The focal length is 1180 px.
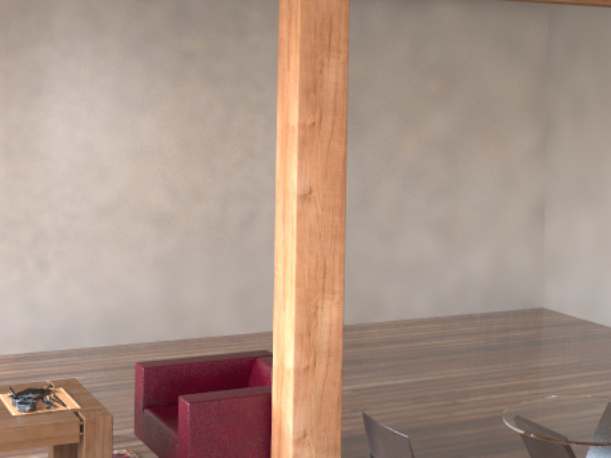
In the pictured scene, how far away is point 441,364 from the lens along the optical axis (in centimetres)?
1004

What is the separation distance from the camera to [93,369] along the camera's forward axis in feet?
32.6

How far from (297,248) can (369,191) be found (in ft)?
17.8

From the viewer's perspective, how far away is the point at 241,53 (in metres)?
11.0

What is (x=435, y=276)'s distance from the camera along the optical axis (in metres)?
12.1

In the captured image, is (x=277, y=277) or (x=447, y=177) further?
(x=447, y=177)

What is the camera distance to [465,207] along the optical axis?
12.1 m

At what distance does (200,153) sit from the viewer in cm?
1094

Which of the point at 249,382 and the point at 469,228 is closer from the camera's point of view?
the point at 249,382

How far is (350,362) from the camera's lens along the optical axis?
10111 millimetres

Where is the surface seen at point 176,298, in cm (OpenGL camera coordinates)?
(-115, -62, -1102)

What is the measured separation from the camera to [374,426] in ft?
15.6

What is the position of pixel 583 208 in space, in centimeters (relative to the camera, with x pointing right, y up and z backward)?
(283, 20, -1187)

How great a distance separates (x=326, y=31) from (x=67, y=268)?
5.06m

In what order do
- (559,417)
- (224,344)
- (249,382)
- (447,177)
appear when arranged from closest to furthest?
(559,417), (249,382), (224,344), (447,177)

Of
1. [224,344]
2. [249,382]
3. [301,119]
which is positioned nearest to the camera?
[301,119]

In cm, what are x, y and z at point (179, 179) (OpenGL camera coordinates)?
(-114, 46, -1089)

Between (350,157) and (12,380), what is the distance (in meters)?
3.78

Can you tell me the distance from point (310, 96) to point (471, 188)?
20.1 feet

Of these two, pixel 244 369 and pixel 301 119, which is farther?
pixel 244 369

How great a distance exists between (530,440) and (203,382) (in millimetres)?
2960

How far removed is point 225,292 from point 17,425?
494cm

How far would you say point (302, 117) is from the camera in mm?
6235
